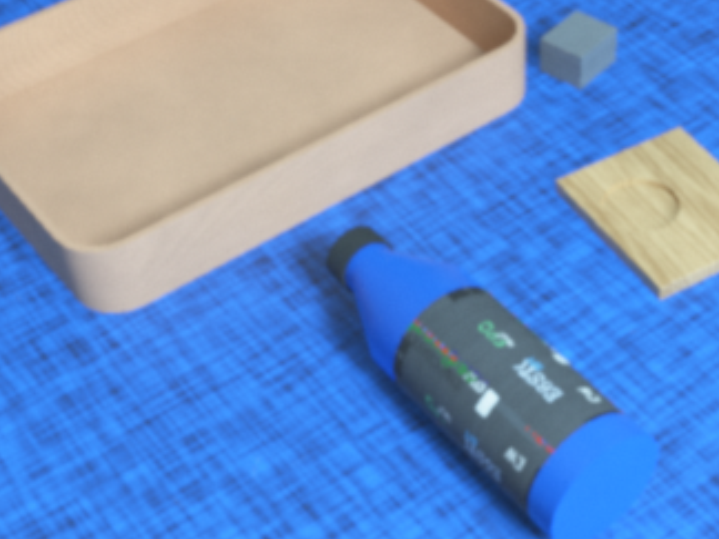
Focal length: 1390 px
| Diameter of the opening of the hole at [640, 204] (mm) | 40 |
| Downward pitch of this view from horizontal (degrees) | 45 |
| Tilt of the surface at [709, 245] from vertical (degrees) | 90 |
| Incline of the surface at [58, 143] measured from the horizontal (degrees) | 0 |
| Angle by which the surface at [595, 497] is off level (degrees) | 90 |
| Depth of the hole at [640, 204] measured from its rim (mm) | 4 |
